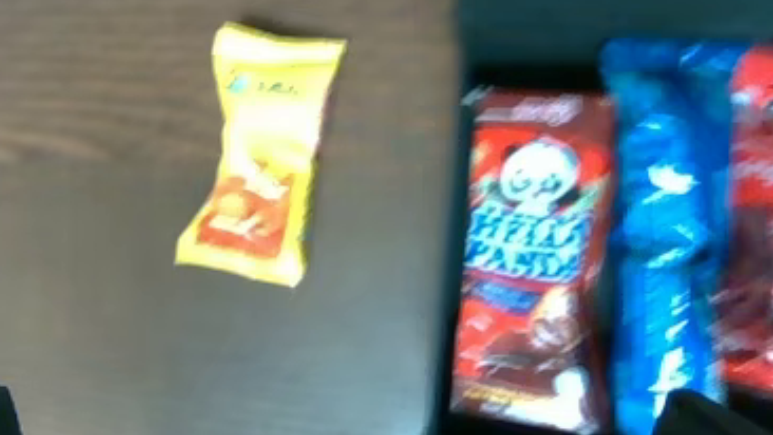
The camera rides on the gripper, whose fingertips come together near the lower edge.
**Relative to the TCP, is the packet at x=241, y=237 off to the right?**
Nope.

**How far ahead of the fingertips, in the direction they point, is the packet at x=241, y=237? Reply in plain English.**
Approx. 23.2 centimetres.

